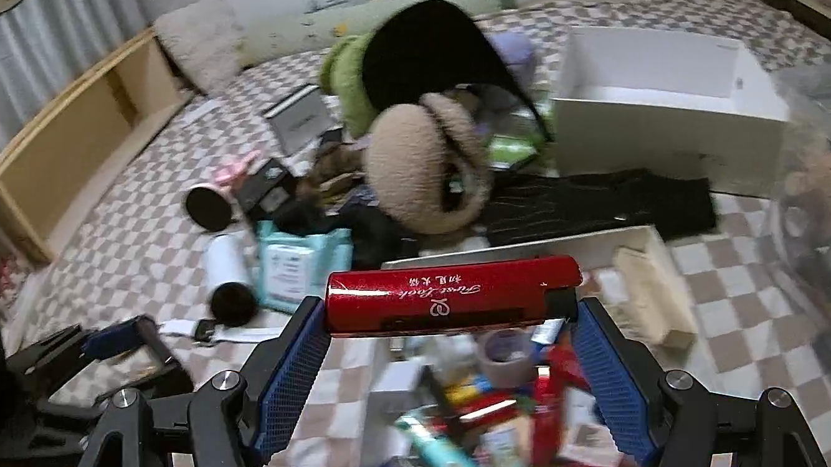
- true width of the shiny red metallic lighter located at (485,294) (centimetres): 2.0
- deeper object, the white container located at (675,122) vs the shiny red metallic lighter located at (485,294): white container
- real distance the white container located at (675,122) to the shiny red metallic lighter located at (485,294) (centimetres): 37.0
